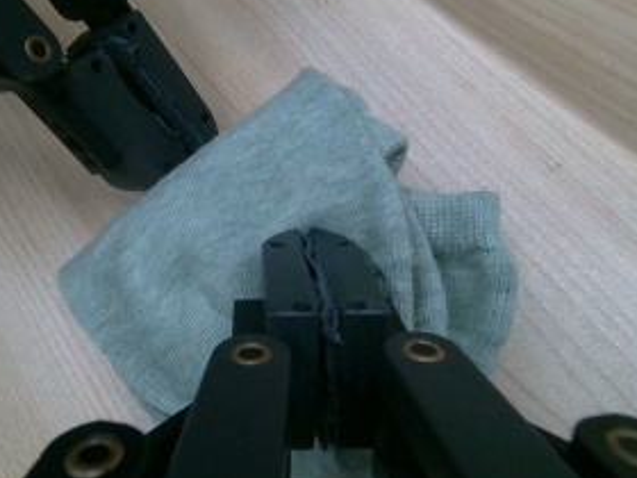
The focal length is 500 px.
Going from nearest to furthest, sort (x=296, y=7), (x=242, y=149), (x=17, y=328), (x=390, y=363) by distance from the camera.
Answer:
1. (x=390, y=363)
2. (x=242, y=149)
3. (x=17, y=328)
4. (x=296, y=7)

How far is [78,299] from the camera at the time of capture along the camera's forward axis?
9.9 centimetres

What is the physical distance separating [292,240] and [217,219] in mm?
16

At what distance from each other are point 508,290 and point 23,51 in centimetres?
10.1

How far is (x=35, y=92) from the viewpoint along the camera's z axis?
9.1cm

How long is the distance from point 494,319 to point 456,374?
0.042m

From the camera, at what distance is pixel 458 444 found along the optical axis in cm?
5.2

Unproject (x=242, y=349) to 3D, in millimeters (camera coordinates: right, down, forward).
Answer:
(-10, 15, 65)

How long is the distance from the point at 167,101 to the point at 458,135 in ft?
0.245

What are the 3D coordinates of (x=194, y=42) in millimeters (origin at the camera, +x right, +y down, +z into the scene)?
(-39, -61, 150)

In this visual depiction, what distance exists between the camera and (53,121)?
0.098 metres

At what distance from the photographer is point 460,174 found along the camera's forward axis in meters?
0.130

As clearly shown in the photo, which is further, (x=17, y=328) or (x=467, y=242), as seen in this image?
(x=17, y=328)

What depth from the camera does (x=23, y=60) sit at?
83mm

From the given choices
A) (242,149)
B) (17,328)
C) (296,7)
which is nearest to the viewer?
(242,149)

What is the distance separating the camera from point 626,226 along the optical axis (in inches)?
4.84

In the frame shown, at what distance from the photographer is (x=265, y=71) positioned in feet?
0.474

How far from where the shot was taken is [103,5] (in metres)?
0.100

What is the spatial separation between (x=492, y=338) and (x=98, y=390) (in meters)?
0.093

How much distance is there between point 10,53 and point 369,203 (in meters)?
0.069

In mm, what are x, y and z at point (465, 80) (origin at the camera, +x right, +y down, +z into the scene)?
(39, -43, 139)

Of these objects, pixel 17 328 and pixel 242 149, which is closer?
pixel 242 149

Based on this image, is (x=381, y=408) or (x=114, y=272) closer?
(x=381, y=408)
